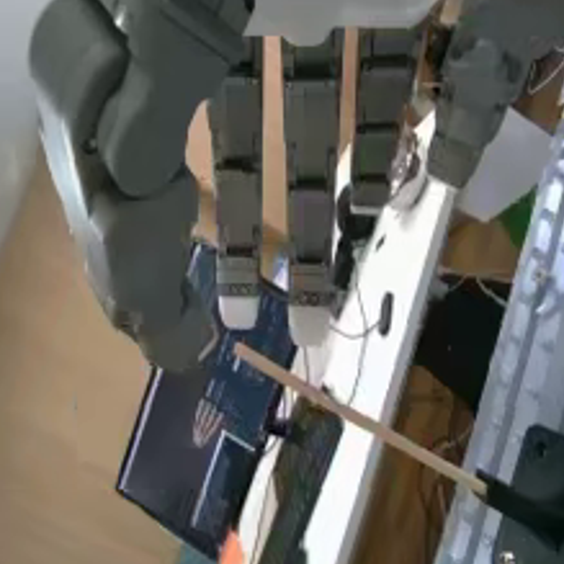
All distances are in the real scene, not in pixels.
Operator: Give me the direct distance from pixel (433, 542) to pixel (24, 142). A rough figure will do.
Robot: 2.9m.
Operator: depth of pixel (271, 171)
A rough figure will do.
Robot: 2.5m.
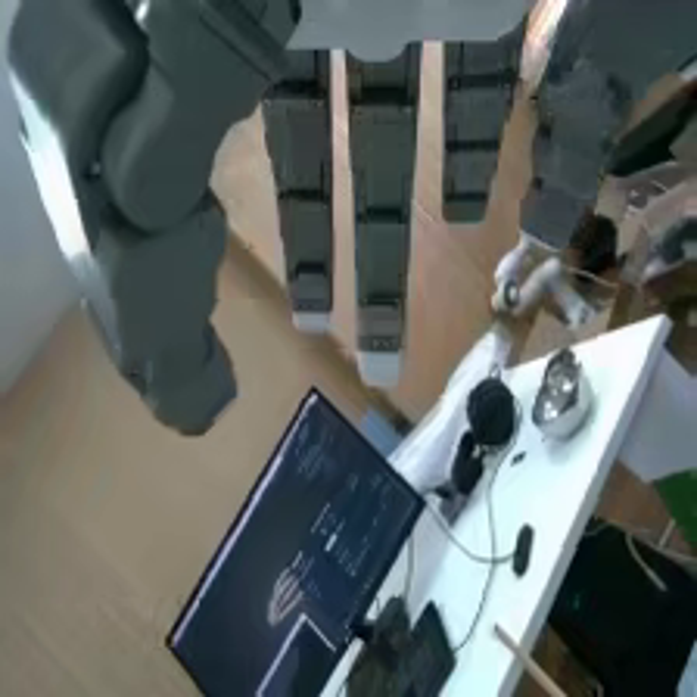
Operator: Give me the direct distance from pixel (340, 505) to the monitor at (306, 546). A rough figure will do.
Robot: 0.1m.
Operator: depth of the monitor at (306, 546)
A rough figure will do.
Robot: 0.9m.
